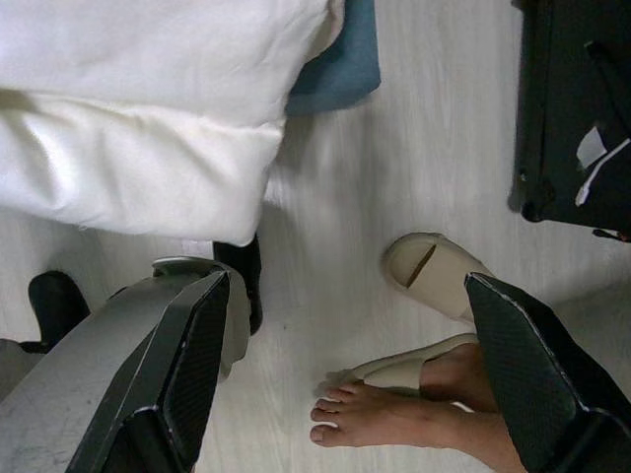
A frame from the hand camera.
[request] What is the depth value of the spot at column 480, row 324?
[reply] The depth of the spot at column 480, row 324 is 10.5 cm.
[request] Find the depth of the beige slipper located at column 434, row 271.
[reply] The beige slipper located at column 434, row 271 appears at a camera distance of 60.4 cm.
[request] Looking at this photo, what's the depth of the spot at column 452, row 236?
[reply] The range from the camera to the spot at column 452, row 236 is 63.9 cm.
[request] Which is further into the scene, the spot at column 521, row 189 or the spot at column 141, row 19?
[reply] Given the spot at column 521, row 189 and the spot at column 141, row 19, the farther one from the lens is the spot at column 521, row 189.
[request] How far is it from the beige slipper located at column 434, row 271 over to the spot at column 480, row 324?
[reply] The real-world distance between the beige slipper located at column 434, row 271 and the spot at column 480, row 324 is approximately 51.8 cm.
